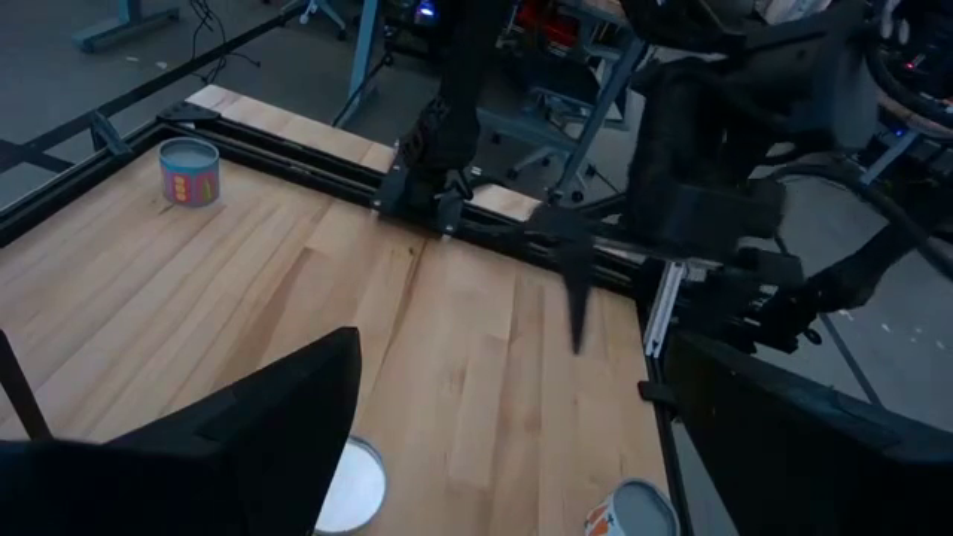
Estimate how far from the lens the can @ 186,154 is. I need it in mm. Roughly is fine. Answer in a sentence.
I'd say 585mm.

How long is the can @ 186,154, measured along its longest visible side? I need it in mm. Roughly is fine. Tell me briefly.
83mm, roughly.

